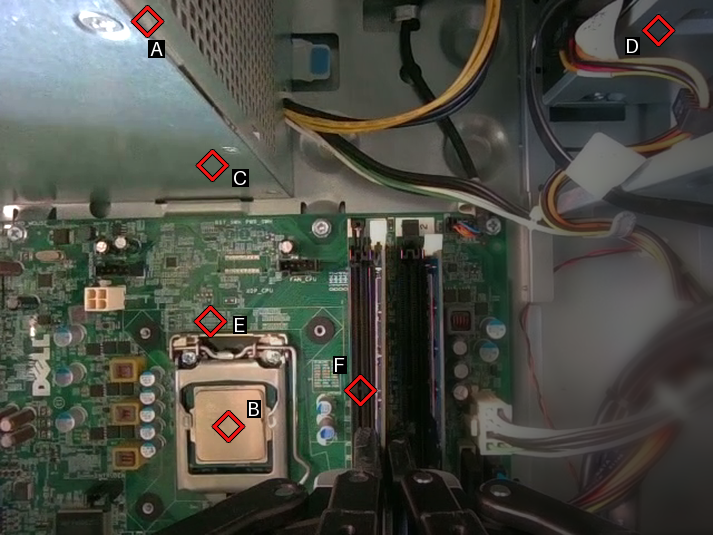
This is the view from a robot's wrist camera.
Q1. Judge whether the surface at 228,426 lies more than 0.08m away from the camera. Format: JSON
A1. {"value": true}

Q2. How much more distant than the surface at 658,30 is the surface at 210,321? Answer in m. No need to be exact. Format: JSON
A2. {"value_m": 0.06}

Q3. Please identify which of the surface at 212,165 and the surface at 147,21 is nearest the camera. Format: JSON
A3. {"value": "surface at 147,21"}

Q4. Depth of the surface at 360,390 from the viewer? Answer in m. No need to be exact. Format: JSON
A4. {"value_m": 0.17}

